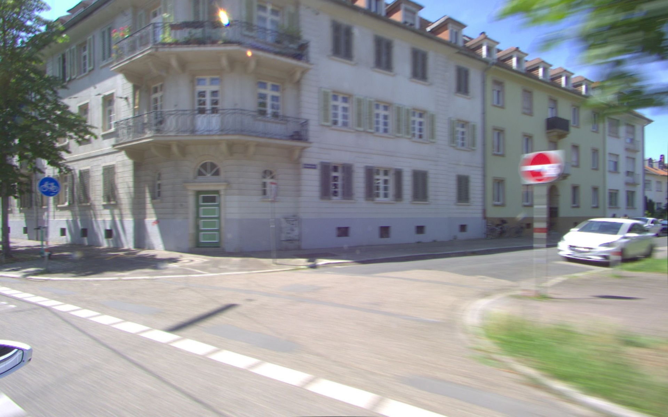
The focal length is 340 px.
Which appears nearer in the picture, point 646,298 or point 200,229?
point 646,298

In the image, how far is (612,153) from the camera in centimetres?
3208

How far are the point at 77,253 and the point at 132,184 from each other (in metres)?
3.51

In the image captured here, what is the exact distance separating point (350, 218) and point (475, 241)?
340 inches

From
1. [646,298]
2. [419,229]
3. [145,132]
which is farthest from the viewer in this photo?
[419,229]

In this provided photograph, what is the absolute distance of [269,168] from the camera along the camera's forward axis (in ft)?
48.5

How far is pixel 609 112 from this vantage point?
404cm

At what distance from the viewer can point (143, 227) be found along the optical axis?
15.5 meters

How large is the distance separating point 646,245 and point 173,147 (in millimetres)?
17924

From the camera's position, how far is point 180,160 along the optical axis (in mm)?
14233

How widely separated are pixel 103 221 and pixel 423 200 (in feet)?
54.7

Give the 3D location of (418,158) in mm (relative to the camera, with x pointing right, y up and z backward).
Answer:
(4690, 2999, -19017)

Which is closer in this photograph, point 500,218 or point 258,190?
point 258,190

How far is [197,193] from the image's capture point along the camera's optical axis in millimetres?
14421

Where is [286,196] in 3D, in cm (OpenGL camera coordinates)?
(-212, 79, -1520)

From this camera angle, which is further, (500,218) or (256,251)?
(500,218)

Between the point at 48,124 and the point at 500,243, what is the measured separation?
21397 millimetres

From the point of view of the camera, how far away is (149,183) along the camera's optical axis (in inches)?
603

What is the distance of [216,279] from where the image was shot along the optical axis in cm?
921

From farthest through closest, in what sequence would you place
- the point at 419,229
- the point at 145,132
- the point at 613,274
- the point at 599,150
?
the point at 599,150
the point at 419,229
the point at 145,132
the point at 613,274

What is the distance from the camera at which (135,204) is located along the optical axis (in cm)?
1549

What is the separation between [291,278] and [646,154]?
144 feet

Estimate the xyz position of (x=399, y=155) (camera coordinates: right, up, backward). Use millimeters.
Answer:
(3453, 3028, -18229)
